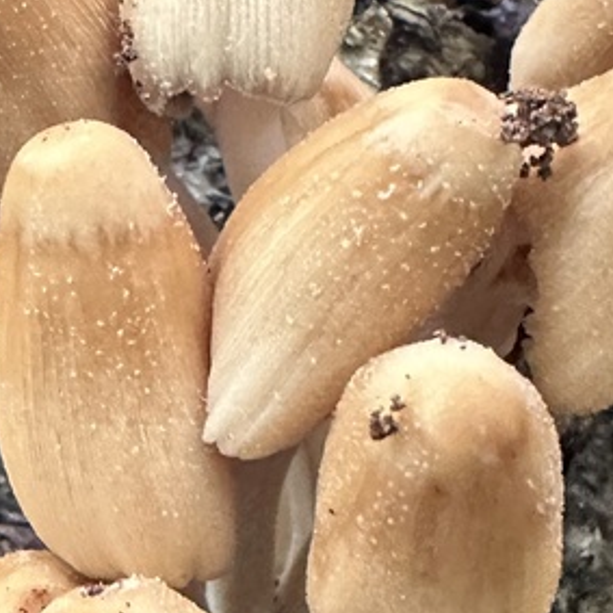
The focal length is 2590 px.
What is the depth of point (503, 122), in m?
0.15
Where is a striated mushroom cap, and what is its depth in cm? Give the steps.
Pixel: (105, 362)
Edge pixels: (68, 126), (139, 570)
Apparent size = √((139 − 68)² + (570 − 126)²) = 450 px
Physical size ≈ 2.6 cm
Depth = focal length × physical size / apparent size = 2590 × 2.6 / 450 = 15.0 cm
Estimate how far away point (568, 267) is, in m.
0.15
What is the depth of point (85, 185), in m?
0.14
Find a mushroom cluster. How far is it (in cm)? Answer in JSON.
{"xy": [280, 319], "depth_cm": 14.6}
